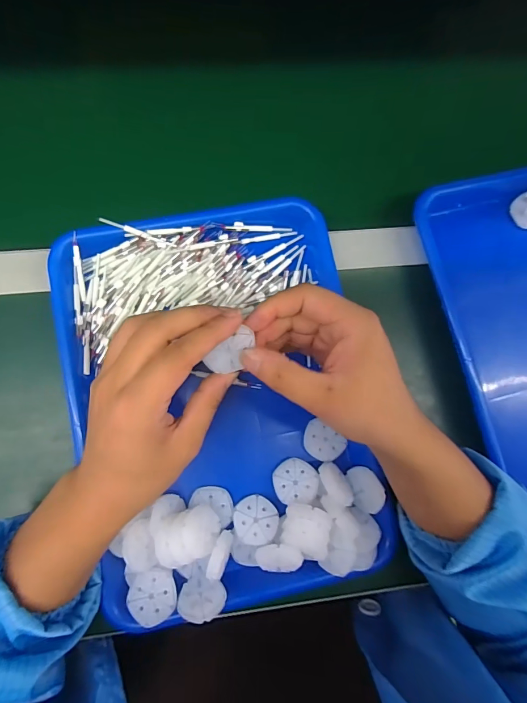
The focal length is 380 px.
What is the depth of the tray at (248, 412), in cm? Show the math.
Endpoints: (186, 212), (253, 604)
True size ≈ 35.0 cm
Apparent size = √((253 − 186)² + (604 − 212)²) = 398 px
Distance = focal length × true size / apparent size = 380 × 35.0 / 398 = 33.4 cm
